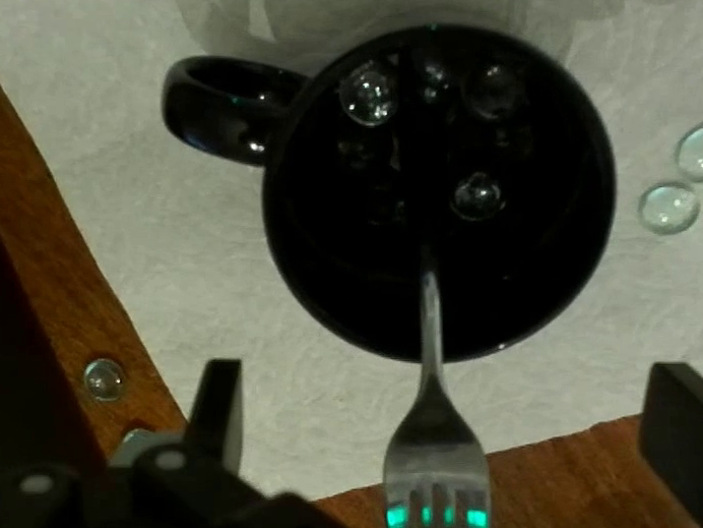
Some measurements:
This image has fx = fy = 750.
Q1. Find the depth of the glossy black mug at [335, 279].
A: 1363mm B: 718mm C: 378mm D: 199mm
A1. D

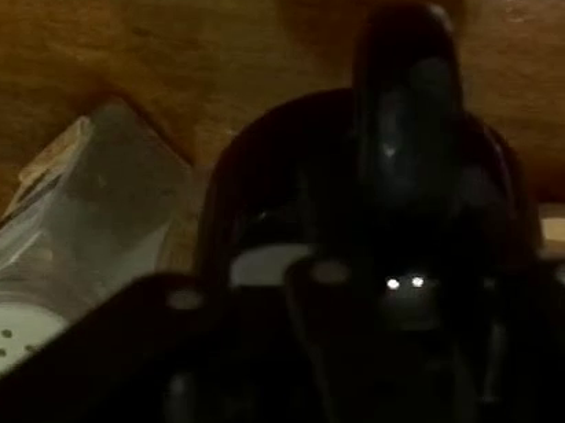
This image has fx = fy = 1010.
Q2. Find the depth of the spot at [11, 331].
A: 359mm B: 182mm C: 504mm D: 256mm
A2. D

